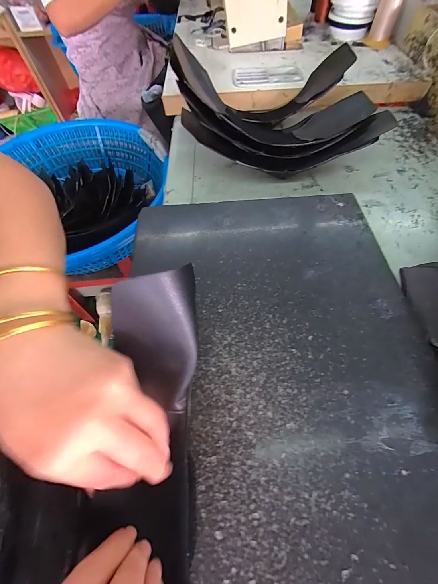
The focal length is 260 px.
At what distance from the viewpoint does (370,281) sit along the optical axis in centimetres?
28.1

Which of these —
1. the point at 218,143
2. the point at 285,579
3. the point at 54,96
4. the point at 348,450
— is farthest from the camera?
the point at 54,96

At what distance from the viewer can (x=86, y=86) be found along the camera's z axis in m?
0.90

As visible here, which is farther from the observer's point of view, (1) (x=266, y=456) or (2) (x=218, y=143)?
(2) (x=218, y=143)

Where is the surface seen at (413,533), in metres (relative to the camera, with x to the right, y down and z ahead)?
(0.135, 0.166, 0.185)

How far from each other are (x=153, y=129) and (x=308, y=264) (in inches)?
36.45

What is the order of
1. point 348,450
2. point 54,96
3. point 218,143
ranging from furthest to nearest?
1. point 54,96
2. point 218,143
3. point 348,450

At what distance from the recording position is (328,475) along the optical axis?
20.3cm

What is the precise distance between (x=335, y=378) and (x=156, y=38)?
3.995ft

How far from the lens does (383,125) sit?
357 millimetres

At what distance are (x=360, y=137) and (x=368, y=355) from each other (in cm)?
34.9

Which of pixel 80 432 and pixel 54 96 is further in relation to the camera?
pixel 54 96

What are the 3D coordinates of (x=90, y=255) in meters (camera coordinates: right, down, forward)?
(-0.278, -0.084, 0.575)

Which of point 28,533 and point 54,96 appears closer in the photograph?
point 28,533

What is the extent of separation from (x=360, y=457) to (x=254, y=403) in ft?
0.29

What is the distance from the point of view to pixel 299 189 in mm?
405

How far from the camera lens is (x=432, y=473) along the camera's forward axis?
0.20 metres

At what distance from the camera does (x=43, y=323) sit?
0.549ft

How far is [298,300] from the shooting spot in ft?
0.90

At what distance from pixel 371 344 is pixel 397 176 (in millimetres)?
327

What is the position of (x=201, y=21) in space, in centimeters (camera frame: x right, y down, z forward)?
(-5.1, -80.3, 71.7)

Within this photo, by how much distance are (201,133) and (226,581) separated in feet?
1.63

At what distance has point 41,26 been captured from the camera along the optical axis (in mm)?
1286
